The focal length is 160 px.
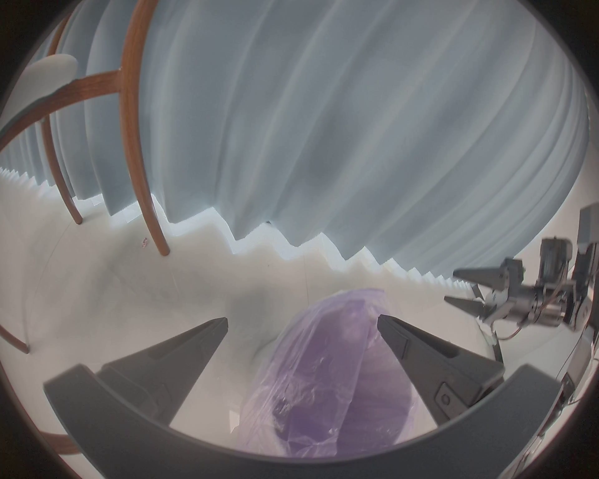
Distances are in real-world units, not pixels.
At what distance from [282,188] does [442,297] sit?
1.188m

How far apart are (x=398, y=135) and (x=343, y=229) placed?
0.329 meters

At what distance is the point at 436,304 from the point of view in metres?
0.733

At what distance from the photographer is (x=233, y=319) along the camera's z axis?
1.093 feet

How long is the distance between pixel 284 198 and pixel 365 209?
9.53 inches

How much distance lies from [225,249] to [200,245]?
69 millimetres

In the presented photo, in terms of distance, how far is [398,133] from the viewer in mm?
325

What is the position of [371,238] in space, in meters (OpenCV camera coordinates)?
(0.227, -0.006, 0.483)

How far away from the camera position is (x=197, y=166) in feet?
1.051

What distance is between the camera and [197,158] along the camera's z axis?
0.998 feet

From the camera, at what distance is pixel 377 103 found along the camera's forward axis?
0.214 metres

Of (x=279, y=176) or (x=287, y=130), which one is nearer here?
(x=287, y=130)

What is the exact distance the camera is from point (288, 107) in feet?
0.695

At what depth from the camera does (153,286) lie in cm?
28.5

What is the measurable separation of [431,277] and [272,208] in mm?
1123

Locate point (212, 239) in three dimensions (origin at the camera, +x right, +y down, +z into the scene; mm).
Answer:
(-251, -2, 430)

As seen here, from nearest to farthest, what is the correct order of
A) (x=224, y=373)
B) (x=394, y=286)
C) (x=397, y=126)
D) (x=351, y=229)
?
1. (x=224, y=373)
2. (x=397, y=126)
3. (x=351, y=229)
4. (x=394, y=286)

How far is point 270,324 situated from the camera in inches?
14.26

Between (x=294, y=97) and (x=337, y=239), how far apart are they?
1.466ft

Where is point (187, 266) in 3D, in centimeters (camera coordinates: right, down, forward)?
(-28.1, 6.7, 35.3)

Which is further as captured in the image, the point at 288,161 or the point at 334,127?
the point at 288,161

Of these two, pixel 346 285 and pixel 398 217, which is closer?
pixel 398 217

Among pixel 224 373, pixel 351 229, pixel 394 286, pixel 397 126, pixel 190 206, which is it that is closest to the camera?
pixel 224 373
